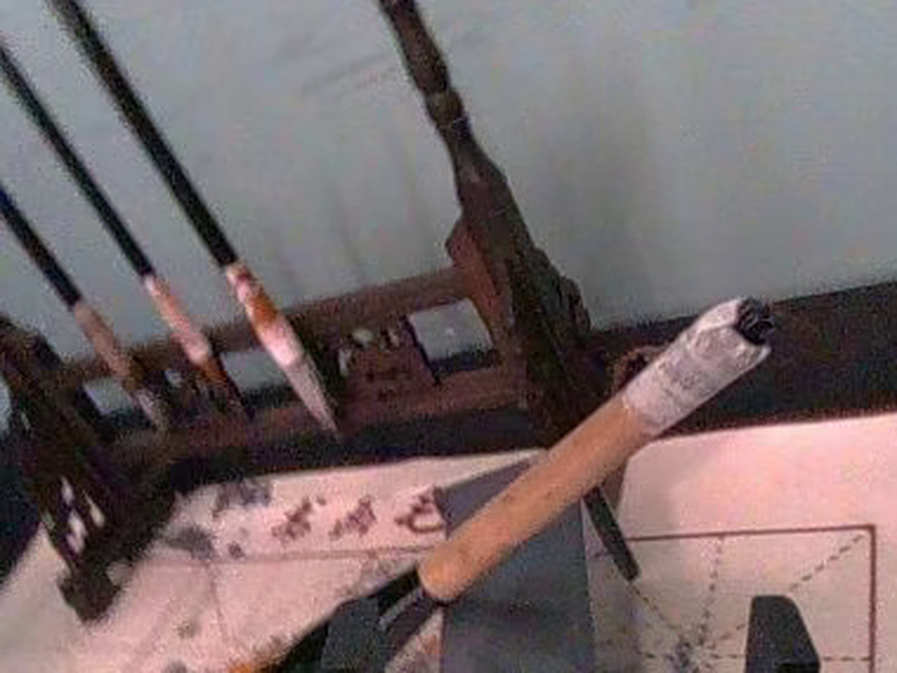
**Question:** Camera-to-brush handle range (centimeters)? No need to be exact. Reply in plain English.
**Answer:** Around 22 cm.

